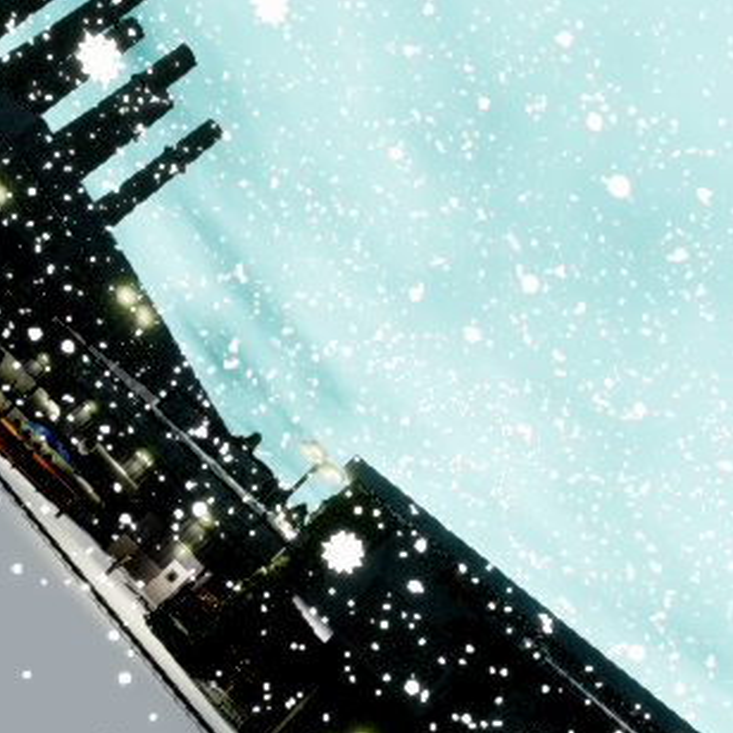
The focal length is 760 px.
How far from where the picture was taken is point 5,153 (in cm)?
4887

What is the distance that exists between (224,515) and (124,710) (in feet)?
87.5

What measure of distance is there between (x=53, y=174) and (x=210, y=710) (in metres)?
39.7

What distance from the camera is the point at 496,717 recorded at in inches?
955

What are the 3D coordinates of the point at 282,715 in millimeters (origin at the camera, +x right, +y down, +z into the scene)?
(-3056, 12481, 25357)

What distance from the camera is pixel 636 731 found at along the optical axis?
22523mm

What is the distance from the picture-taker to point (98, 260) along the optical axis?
189 feet

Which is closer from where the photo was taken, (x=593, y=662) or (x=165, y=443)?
(x=593, y=662)

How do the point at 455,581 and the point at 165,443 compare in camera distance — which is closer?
the point at 455,581

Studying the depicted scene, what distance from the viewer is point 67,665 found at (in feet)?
47.0

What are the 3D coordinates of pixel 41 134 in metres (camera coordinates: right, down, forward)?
(-20.51, -14.00, 50.01)

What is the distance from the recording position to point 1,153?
160 ft

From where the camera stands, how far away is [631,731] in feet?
73.4

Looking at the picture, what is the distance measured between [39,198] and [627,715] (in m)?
47.0

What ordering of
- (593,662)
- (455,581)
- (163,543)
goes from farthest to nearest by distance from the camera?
(163,543), (455,581), (593,662)

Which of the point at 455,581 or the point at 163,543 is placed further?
the point at 163,543

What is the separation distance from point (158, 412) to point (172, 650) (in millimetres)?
22216

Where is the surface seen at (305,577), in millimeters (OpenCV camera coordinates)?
(-2452, 8406, 28930)

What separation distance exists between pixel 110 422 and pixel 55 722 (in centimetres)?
3774

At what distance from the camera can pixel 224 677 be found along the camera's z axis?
105 ft

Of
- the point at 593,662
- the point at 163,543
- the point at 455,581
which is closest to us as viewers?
the point at 593,662

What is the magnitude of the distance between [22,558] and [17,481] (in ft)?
42.5

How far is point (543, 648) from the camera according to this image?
2456 centimetres
